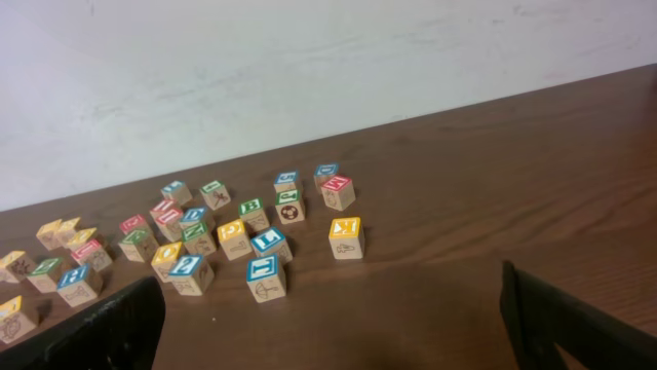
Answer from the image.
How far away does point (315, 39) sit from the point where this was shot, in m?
0.538
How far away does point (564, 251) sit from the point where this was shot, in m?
0.287
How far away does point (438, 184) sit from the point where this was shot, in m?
0.415
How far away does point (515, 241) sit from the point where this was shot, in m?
0.309
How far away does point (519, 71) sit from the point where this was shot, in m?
0.574
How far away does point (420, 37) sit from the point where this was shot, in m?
0.541
